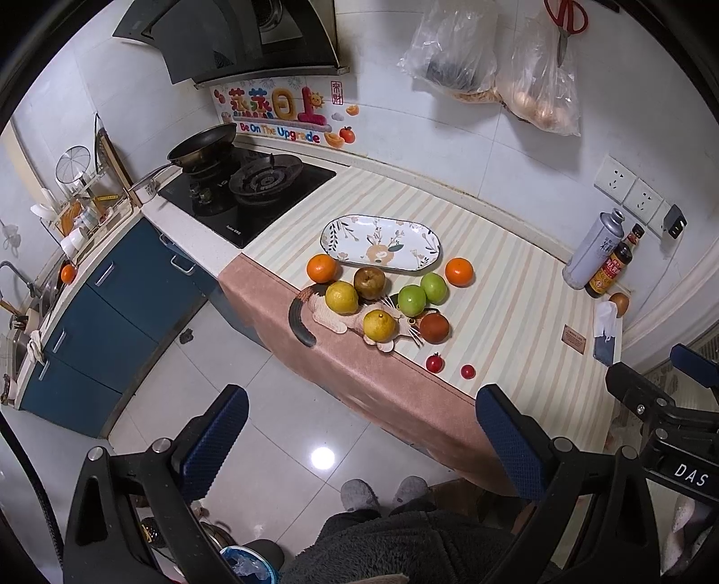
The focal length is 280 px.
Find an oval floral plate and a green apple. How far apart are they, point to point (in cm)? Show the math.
Oval floral plate: pixel (395, 244), depth ≈ 64.5 cm
Green apple: pixel (413, 298), depth ≈ 51.9 cm
Difference across the image ≈ 13.5 cm
Depth difference = 64.5 − 51.9 = 12.6 cm
Distance = √(difference across the image² + depth difference²) = √(13.5² + 12.6²) = 18.5 cm
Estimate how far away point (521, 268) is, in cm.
60.9
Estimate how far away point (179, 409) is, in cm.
118.0
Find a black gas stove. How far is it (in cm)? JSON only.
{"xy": [275, 183], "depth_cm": 77.8}
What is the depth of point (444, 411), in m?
0.448
